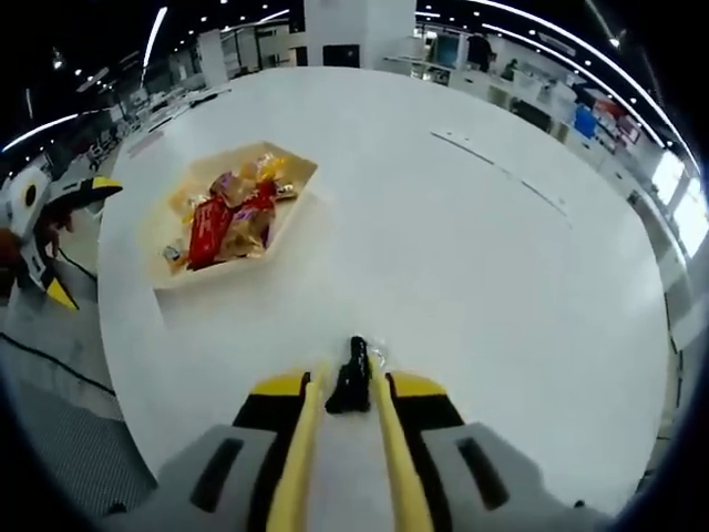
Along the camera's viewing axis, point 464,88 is 1.419 meters out.
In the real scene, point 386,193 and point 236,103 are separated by 0.684 meters, point to point.
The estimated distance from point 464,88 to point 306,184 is 2.242 meters.
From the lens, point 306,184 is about 0.226 meters away.
